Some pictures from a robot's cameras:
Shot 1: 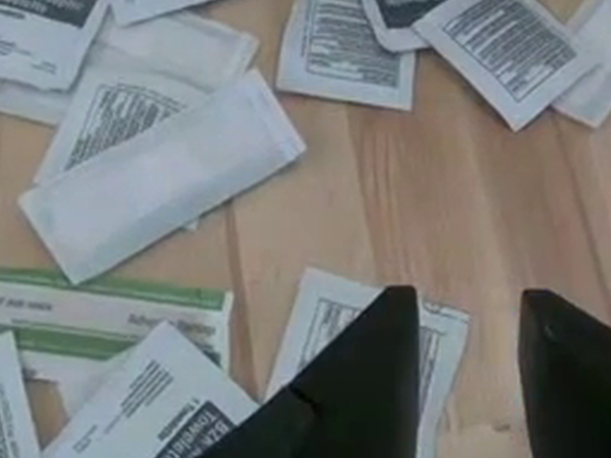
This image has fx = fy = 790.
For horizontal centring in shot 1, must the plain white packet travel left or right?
Right.
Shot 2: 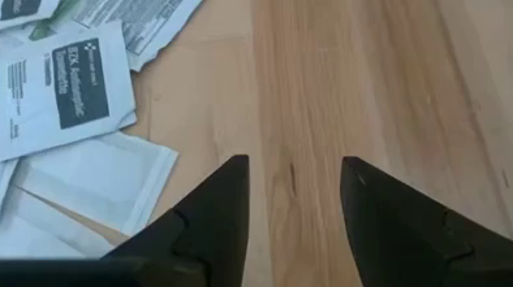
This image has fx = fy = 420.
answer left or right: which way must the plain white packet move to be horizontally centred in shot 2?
Right.
